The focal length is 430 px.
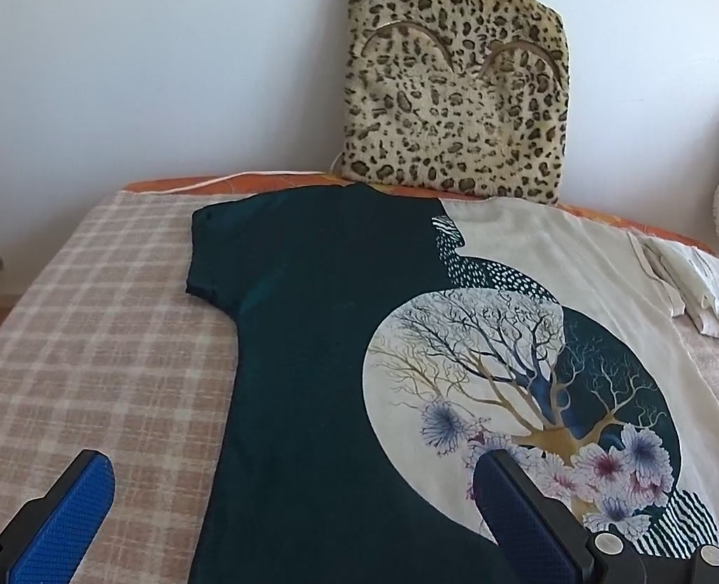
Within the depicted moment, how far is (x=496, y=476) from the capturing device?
0.092 meters

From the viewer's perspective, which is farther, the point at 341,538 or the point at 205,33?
the point at 205,33

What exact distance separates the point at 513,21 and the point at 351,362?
583mm

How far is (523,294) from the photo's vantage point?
16.59 inches

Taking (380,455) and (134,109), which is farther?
(134,109)

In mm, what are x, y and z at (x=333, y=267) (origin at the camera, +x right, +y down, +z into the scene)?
(-25, -24, 420)

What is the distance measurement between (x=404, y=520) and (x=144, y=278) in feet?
1.074

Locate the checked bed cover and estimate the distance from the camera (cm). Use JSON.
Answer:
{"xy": [93, 353], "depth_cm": 29.9}

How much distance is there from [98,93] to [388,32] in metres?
0.497

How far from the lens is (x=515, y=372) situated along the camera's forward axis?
328 millimetres

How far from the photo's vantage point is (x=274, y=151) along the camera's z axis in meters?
0.681

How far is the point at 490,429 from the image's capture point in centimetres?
28.0

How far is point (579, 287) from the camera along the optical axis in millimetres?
450

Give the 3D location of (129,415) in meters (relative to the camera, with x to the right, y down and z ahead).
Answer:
(-0.158, 0.085, 0.257)

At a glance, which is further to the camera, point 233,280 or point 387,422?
point 233,280

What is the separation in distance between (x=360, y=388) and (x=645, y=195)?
2.711 ft

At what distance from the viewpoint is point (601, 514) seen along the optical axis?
0.224 m

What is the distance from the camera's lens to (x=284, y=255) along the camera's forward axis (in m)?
0.430
